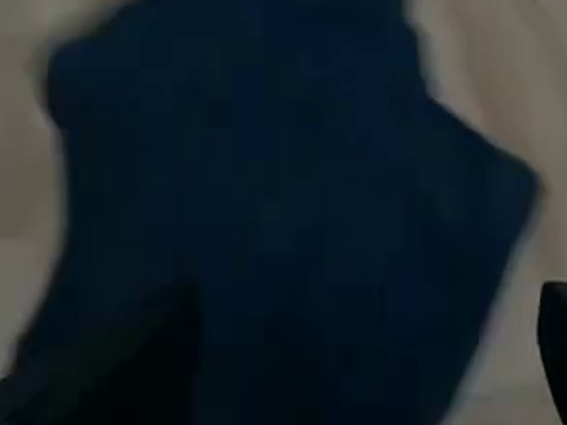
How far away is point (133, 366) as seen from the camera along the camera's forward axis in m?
0.08

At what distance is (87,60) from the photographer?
0.873 ft

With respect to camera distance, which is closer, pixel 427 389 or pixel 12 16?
pixel 427 389

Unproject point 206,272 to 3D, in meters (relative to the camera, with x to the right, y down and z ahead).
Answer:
(-0.027, 0.021, 0.225)

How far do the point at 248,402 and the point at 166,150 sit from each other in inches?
3.99

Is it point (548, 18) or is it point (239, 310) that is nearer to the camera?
point (239, 310)

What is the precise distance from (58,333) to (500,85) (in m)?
0.20

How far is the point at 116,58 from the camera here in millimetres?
266

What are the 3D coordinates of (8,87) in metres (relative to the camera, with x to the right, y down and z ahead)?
(-0.112, -0.051, 0.263)

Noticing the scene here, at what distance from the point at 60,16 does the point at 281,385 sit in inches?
7.40

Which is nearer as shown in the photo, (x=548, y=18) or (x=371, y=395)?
(x=371, y=395)

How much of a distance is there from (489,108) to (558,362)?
18.1 cm

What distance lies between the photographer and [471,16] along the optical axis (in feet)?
0.93

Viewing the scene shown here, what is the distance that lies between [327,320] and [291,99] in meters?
0.09

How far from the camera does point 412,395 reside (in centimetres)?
20.6

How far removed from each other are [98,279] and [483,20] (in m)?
0.20

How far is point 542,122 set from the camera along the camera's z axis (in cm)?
25.6

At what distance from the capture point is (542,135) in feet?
0.83

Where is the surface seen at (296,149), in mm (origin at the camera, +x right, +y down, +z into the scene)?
(6, -25, 247)

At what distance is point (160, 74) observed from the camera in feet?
0.86

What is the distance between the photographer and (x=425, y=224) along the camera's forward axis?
0.754 ft
